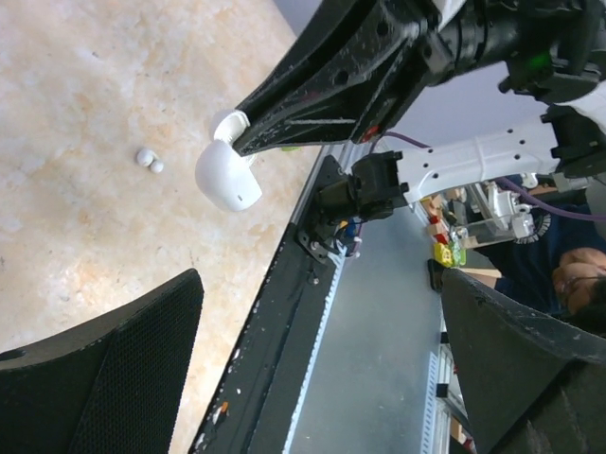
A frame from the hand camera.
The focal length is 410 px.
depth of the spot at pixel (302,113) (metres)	0.243
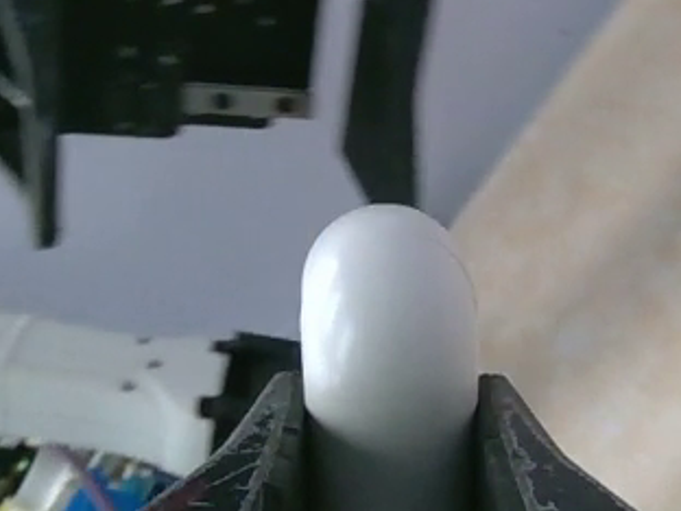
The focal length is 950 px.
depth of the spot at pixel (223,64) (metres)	0.296
